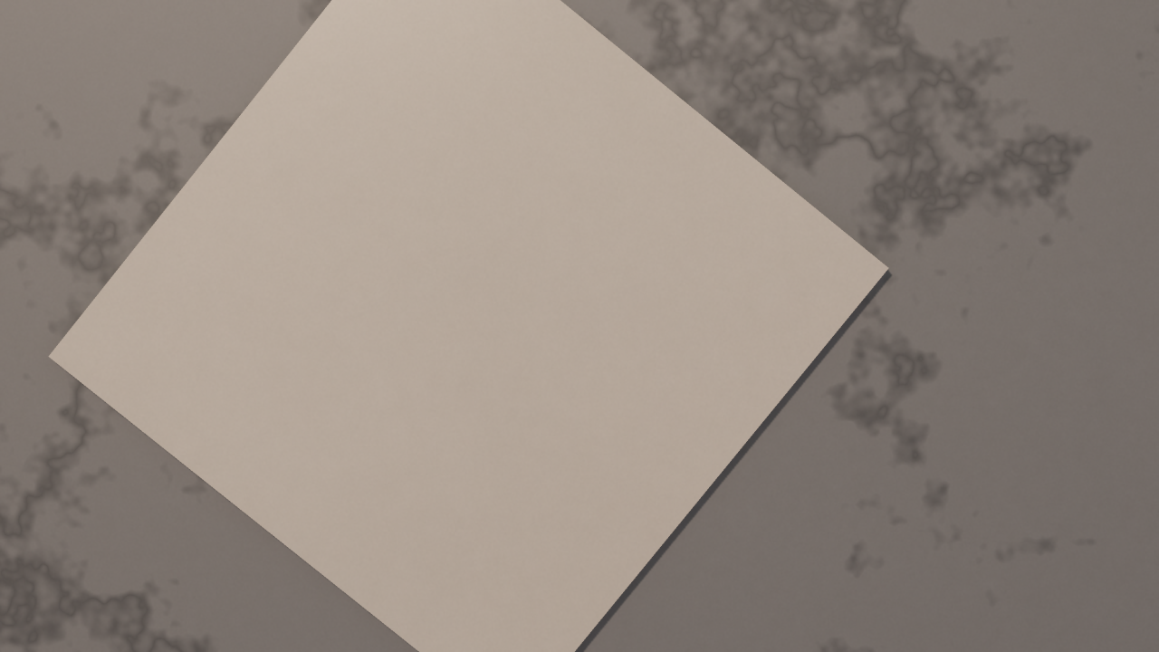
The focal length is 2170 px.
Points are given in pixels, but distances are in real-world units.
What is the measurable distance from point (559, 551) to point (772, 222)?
0.072 m

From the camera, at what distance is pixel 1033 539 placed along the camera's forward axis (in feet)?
1.316

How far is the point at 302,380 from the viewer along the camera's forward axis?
396mm

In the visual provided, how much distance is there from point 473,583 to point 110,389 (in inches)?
2.96

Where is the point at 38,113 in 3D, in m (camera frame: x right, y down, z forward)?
(-0.099, -0.039, 0.396)

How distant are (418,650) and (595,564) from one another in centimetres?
3.6

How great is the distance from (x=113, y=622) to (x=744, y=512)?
0.119 metres

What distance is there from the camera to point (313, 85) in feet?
1.287

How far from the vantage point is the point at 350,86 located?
392 millimetres

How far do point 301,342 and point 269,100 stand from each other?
4.4cm

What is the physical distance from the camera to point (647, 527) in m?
0.398

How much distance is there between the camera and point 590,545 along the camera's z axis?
1.305 ft

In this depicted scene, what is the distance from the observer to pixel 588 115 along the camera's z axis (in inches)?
15.45

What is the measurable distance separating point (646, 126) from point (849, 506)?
8.0 cm

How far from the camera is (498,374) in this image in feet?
1.298

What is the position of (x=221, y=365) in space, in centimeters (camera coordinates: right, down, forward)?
(-6.5, 0.7, 39.6)

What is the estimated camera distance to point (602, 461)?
397mm

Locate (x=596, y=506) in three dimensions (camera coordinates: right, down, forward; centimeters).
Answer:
(0.3, 3.3, 39.7)
